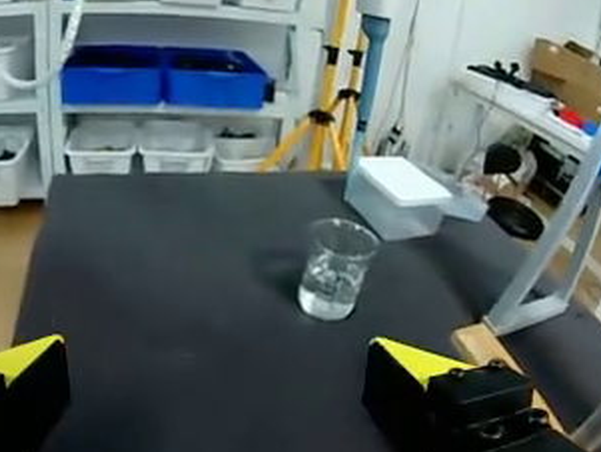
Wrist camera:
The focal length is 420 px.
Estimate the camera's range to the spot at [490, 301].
That's 19.3 inches.
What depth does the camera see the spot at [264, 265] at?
About 18.5 inches from the camera.
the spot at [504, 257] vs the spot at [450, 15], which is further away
The spot at [450, 15] is farther.
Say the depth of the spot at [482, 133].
116.4 inches, roughly.
